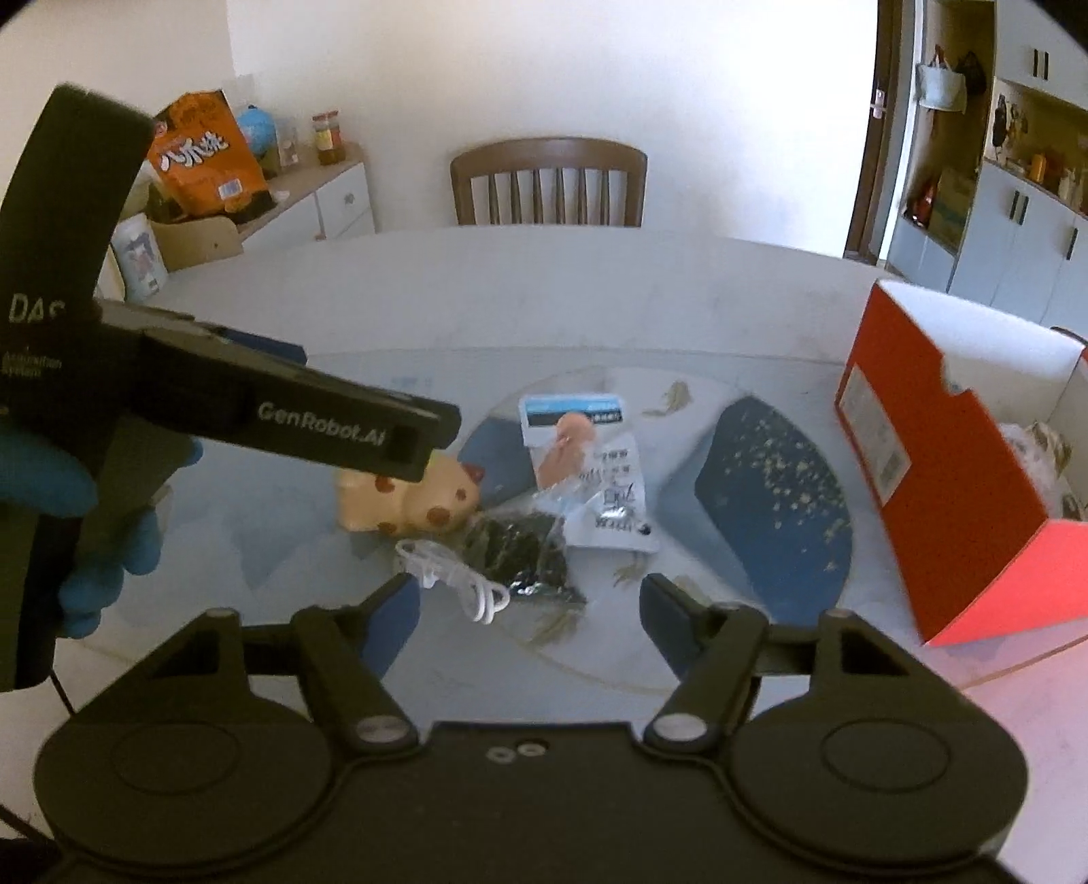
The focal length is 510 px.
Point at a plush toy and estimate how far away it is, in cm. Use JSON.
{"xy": [436, 504], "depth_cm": 24.2}
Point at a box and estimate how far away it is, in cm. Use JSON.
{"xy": [938, 369], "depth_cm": 20.3}
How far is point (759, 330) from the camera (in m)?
0.416
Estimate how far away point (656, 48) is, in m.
0.838
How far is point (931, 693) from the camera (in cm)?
5.2
